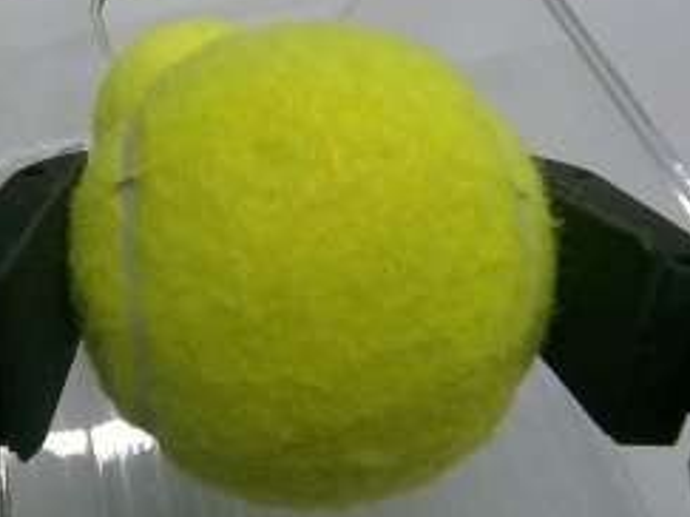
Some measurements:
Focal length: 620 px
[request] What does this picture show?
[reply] A fuzzy yellow tennis ball sits between two dark gripper fingers, with another ball partly hidden behind it and clear plastic in the background.
[request] Give the depth of the surface at [549, 129] relative to the camera. Tell me briefly.
[reply] Roughly 0.247 metres from the viewpoint.
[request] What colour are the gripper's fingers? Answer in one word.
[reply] Black
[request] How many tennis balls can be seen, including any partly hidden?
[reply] There are two tennis balls.
[request] With the surface at [648, 495] as zero, what's the depth of the tray at [566, 66]? Tell me briefly.
[reply] Close to 0.071 metres.
